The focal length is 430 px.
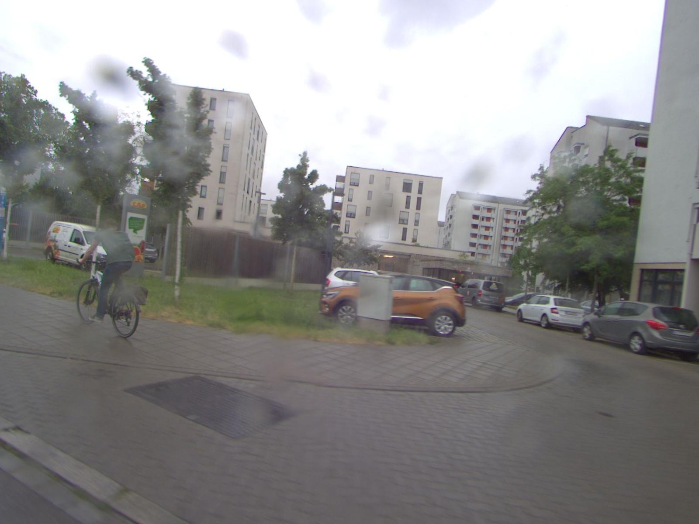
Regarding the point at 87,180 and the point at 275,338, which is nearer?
the point at 275,338

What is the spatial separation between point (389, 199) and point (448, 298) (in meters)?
69.2

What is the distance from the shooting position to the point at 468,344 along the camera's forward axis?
35.1 ft

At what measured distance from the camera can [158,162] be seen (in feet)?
30.9

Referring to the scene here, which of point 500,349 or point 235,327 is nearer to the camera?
point 235,327

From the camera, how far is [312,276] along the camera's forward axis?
26.9 meters

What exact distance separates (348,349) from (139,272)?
364 cm

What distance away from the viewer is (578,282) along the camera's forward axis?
2740cm

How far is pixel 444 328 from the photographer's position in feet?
38.4

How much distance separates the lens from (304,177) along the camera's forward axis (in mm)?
18771

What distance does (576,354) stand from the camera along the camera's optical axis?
1150 cm

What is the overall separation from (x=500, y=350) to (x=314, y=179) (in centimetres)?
1141

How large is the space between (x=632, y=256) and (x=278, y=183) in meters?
18.3

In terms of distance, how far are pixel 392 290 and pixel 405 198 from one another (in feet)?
235

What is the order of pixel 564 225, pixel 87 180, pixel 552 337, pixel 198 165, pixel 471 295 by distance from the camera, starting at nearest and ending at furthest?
pixel 198 165 → pixel 87 180 → pixel 552 337 → pixel 564 225 → pixel 471 295

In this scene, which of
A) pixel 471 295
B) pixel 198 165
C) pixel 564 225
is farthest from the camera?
pixel 471 295

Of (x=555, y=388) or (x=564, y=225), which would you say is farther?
(x=564, y=225)

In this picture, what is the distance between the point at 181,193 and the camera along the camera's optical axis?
33.1ft

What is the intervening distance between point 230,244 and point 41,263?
7.64 meters

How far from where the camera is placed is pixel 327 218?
2965cm

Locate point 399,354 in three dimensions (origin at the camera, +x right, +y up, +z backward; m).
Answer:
(0.90, -1.62, -7.79)

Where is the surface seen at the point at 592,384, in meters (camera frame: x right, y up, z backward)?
(4.15, -2.03, -7.45)

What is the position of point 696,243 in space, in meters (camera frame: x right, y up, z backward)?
(13.19, 0.67, -16.84)
